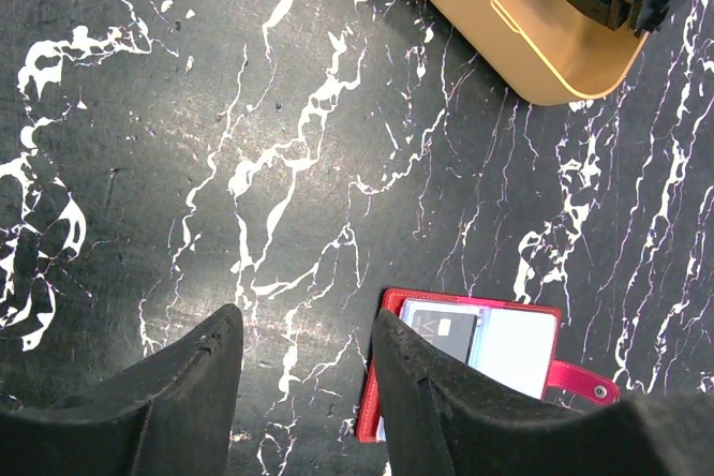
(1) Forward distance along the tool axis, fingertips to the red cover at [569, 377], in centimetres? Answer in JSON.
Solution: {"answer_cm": 7.8}
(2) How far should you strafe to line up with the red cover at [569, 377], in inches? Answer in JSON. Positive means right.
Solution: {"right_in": 8.0}
